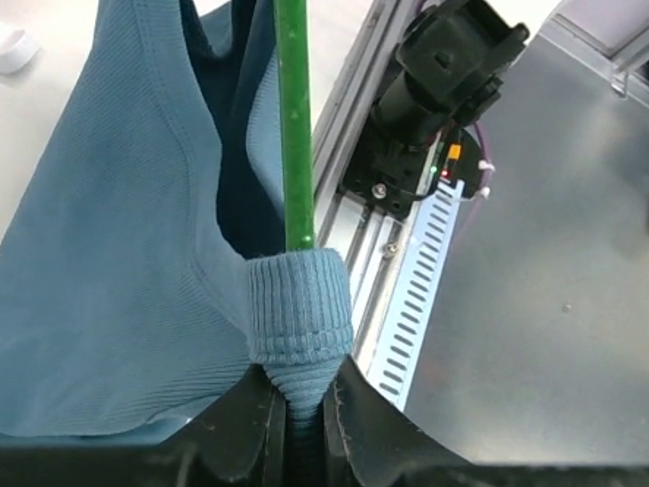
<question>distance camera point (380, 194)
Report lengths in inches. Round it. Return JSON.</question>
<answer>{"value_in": 20}</answer>
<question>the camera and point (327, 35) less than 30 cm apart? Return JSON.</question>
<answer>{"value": false}</answer>
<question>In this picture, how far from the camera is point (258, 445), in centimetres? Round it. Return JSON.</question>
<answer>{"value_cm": 8}</answer>
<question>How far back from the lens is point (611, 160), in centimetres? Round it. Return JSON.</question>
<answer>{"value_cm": 69}</answer>
